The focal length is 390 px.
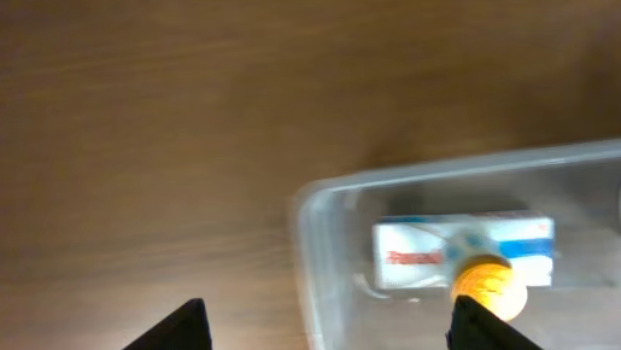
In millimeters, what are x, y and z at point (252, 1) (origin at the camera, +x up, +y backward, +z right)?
(132, -303, -44)

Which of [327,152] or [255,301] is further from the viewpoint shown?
[255,301]

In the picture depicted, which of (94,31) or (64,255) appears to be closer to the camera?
(94,31)

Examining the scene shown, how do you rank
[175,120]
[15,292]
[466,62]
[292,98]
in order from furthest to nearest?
1. [15,292]
2. [175,120]
3. [292,98]
4. [466,62]

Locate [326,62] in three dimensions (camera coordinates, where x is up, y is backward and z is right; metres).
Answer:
(0.085, -0.298, 0.012)

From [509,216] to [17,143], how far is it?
16.38 inches

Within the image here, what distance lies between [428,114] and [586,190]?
0.13 m

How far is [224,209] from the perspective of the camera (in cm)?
33.1

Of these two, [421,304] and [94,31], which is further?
[94,31]

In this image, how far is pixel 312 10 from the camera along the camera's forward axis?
29.5 centimetres

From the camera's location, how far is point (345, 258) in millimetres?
316

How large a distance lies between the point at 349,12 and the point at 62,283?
350 millimetres

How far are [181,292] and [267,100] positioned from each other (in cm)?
18.4

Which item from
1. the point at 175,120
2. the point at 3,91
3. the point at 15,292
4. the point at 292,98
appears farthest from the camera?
the point at 15,292

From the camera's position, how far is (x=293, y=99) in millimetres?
307

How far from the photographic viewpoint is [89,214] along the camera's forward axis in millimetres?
356

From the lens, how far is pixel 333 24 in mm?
293

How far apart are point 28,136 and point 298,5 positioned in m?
0.27

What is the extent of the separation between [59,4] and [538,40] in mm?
377

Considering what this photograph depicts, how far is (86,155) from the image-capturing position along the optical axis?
0.35 metres

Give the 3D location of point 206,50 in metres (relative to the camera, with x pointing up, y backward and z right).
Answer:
(0.098, -0.315, -0.081)

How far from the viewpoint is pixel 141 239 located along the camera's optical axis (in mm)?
350

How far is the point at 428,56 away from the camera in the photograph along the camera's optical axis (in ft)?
0.93
